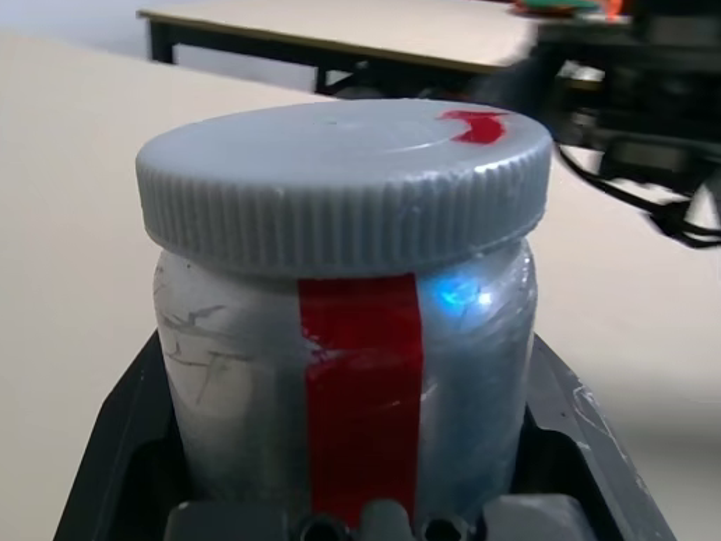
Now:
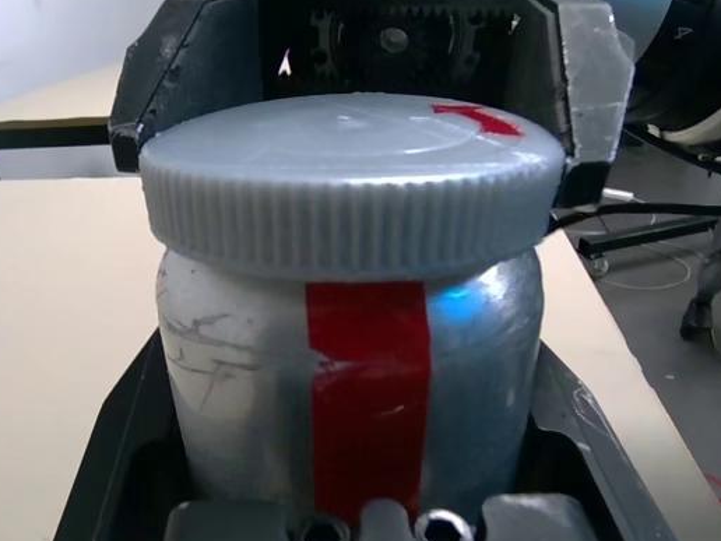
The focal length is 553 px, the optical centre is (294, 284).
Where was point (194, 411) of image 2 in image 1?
on the gripper
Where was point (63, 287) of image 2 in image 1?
hidden
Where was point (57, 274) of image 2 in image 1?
hidden
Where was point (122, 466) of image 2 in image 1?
on the gripper
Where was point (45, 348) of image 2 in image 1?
hidden
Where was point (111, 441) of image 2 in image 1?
on the gripper
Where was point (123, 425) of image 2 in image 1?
on the gripper
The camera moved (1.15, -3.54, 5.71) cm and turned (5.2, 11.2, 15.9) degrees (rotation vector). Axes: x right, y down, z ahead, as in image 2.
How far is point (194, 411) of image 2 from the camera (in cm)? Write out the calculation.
Same point in image 1: it moves with the camera, so can't triangulate
Estimated depth ≈ 7.6 cm
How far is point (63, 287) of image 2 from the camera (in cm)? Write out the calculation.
Same point in image 1: hidden, so can't triangulate
Estimated depth ≈ 46.0 cm
